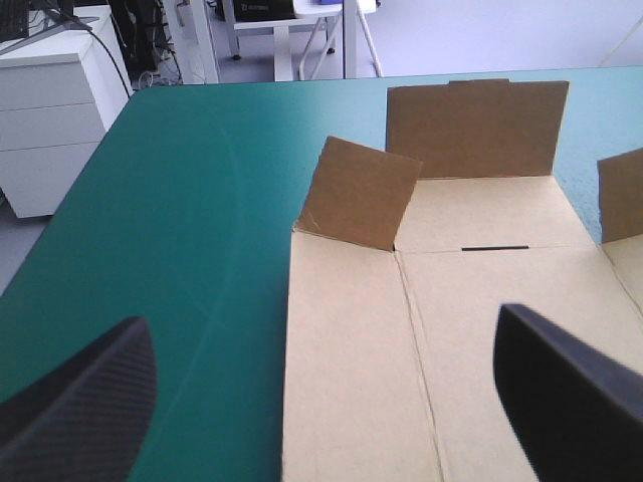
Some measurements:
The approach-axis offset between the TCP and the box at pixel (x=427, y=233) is 34 centimetres.
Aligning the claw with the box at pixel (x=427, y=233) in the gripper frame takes 11 centimetres to the right and 11 centimetres down.
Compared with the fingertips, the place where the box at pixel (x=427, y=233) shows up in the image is higher.
